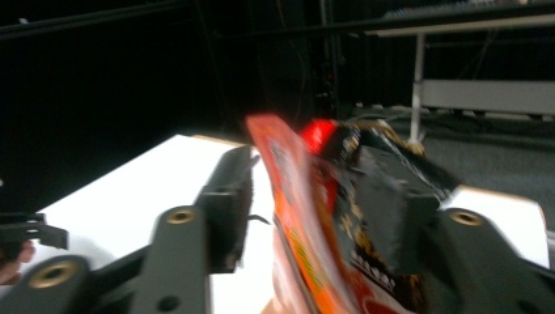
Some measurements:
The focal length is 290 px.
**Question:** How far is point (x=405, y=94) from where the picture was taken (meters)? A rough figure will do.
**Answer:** 2.1

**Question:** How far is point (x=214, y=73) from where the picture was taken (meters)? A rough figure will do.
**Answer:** 1.6

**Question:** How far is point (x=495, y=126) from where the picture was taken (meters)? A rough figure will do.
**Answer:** 1.8

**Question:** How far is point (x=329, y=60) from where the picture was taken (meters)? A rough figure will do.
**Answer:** 2.1

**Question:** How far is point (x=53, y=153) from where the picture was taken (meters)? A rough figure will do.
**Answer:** 1.1

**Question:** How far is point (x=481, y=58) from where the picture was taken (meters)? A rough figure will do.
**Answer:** 1.6

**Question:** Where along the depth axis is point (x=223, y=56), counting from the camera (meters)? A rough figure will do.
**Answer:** 1.6

